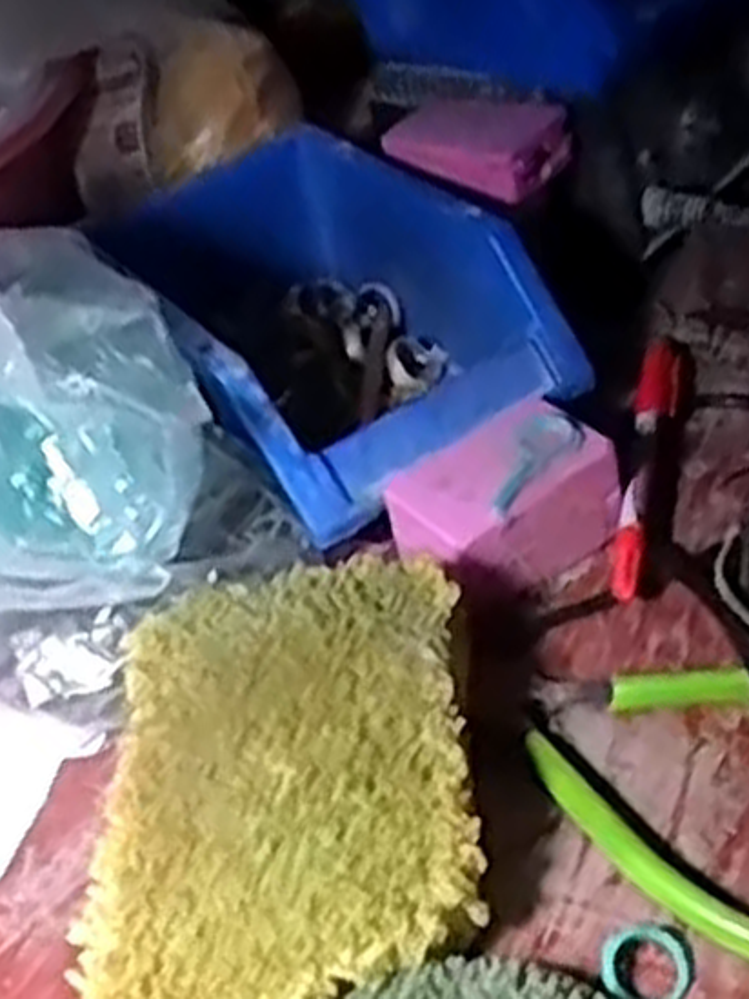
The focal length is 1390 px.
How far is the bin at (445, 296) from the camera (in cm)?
53.3
